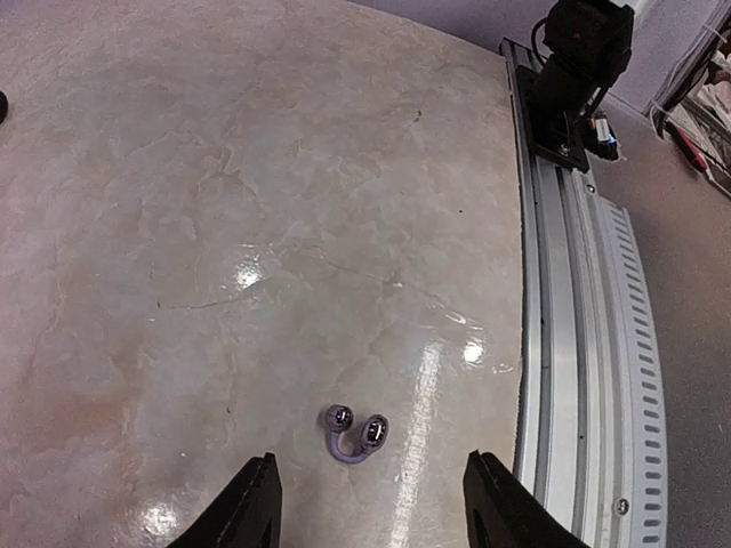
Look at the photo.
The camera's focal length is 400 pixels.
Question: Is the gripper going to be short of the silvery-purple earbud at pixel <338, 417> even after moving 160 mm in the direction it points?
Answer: No.

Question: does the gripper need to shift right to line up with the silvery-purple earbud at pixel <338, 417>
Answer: No.

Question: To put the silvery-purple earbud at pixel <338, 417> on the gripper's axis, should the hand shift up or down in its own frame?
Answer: Down.

